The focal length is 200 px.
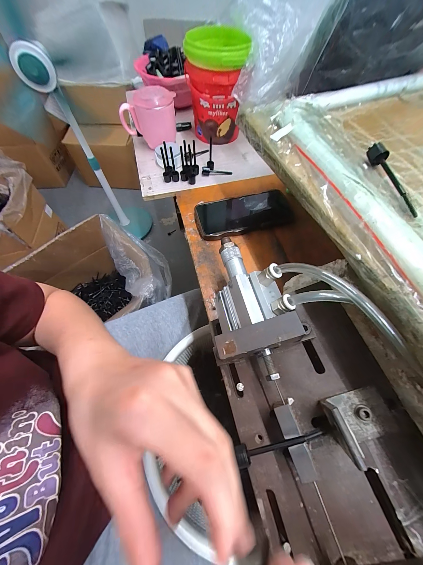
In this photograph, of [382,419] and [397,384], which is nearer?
[382,419]

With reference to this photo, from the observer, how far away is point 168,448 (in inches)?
3.57

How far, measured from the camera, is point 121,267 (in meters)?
0.72

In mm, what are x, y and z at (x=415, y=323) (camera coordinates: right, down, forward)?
(133, 27, 129)

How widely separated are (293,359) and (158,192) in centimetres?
36.9

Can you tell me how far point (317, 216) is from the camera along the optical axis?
184 millimetres

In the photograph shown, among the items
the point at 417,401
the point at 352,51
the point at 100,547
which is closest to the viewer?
the point at 417,401

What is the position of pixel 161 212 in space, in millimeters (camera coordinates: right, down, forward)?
(-331, -462, 1306)

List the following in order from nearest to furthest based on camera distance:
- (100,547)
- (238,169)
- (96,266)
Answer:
1. (100,547)
2. (238,169)
3. (96,266)

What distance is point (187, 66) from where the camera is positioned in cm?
37.6

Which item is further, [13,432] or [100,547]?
[100,547]

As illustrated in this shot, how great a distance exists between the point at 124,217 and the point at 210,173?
3.110ft

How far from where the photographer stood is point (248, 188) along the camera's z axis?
0.40 metres

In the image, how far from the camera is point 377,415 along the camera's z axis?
0.17m

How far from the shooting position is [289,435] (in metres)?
0.16

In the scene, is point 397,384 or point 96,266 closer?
point 397,384

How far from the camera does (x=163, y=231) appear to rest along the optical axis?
50.14 inches

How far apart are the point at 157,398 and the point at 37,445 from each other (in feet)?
0.62

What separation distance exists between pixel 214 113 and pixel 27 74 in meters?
0.64

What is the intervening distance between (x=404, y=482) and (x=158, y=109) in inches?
23.57

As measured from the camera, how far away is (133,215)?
1.27 meters

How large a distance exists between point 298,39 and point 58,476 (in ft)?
2.26

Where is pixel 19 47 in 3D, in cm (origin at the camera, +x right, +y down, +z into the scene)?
(-56.1, -68.7, 58.1)
